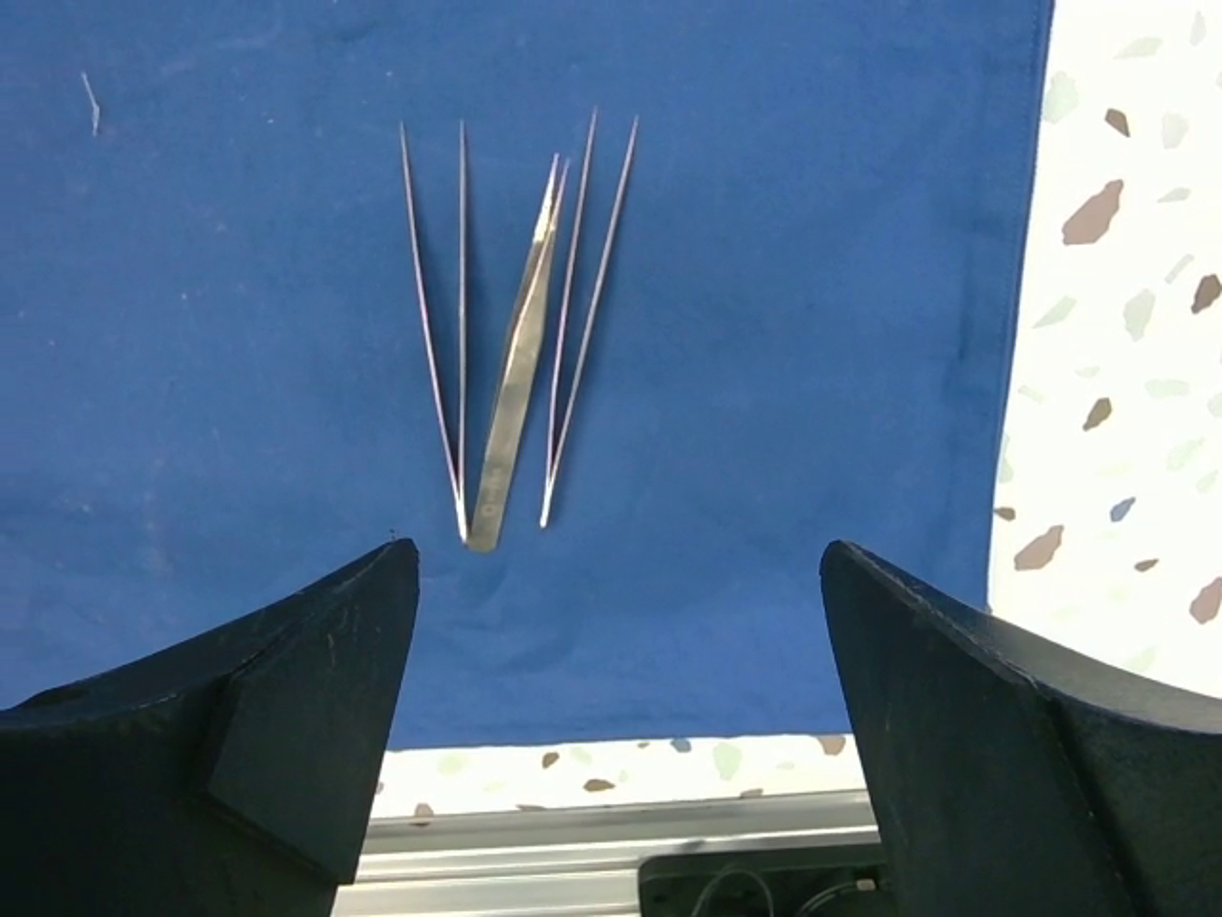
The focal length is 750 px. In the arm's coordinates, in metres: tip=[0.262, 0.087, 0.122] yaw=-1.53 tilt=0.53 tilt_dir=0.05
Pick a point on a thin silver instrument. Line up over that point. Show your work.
Thin silver instrument: pixel (608, 243)
Spot straight below the gripper: (625, 418)
Error right in the picture ≈ -0.006 m
Error up in the picture ≈ 0.055 m
Picture right, in the arm's axes = (cos(yaw), sin(yaw)) = (cos(-1.53), sin(-1.53)) = (0.041, -0.999)
Picture up, in the arm's axes = (-sin(yaw), cos(yaw)) = (0.999, 0.041)
Move = error right * picture right + error up * picture up = -0.006 * (0.041, -0.999) + 0.055 * (0.999, 0.041) = (0.055, 0.008) m
Goal = tip + move = (0.262, 0.087) + (0.055, 0.008) = (0.317, 0.095) m
Distance to move = sqrt(0.055^2 + 0.008^2) = 0.056 m
Lined up already (within 0.02 m)? 0.056 >= 0.02, so no
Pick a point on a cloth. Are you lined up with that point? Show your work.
Cloth: pixel (222, 428)
Spot straight below the gripper: (625, 418)
Error right in the picture ≈ -0.133 m
Error up in the picture ≈ -0.003 m
Picture right, in the arm's axes = (cos(yaw), sin(yaw)) = (cos(-1.53), sin(-1.53)) = (0.041, -0.999)
Picture up, in the arm's axes = (-sin(yaw), cos(yaw)) = (0.999, 0.041)
Move = error right * picture right + error up * picture up = -0.133 * (0.041, -0.999) + (-0.003) * (0.999, 0.041) = (-0.008, 0.133) m
Goal = tip + move = (0.262, 0.087) + (-0.008, 0.133) = (0.254, 0.220) m
Distance to move = sqrt((-0.008)^2 + 0.133^2) = 0.133 m
Lined up (within 0.02 m)? 0.133 >= 0.02, so no
